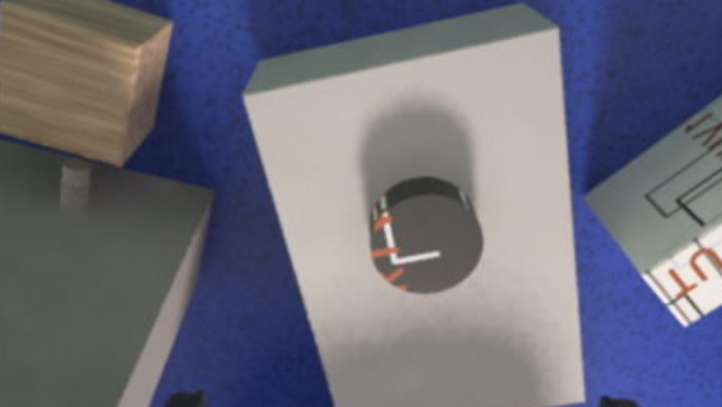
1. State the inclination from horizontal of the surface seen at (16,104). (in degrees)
around 0 degrees
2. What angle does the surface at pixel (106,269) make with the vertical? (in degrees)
around 0 degrees
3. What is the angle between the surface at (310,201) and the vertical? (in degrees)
around 90 degrees
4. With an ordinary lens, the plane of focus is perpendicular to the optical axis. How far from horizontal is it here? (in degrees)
around 25 degrees
